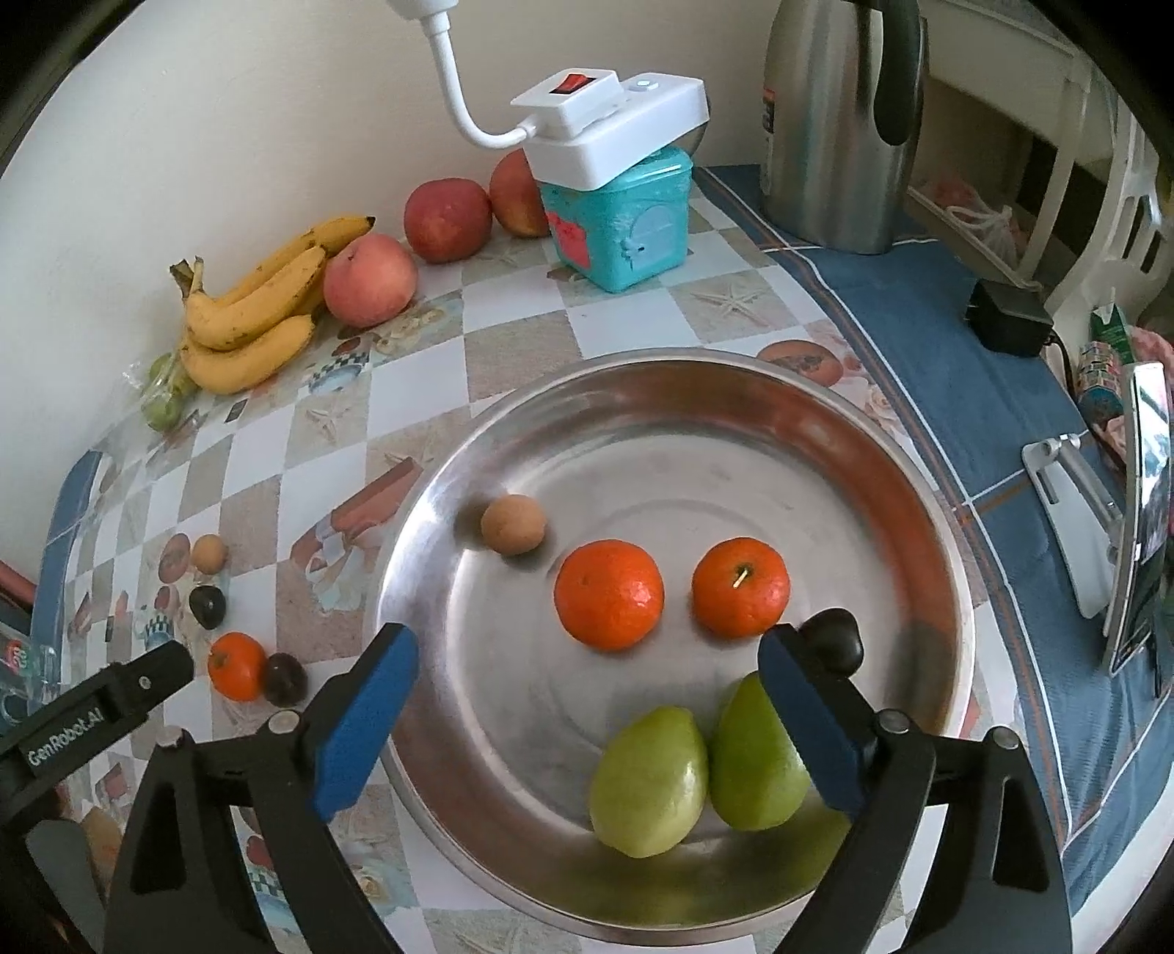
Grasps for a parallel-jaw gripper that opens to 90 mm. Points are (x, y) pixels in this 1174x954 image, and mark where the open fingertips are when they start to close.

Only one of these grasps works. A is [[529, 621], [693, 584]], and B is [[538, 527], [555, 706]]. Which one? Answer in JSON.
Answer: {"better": "A", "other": "slips"}

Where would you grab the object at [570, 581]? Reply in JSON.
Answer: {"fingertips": [[538, 630], [684, 574]]}

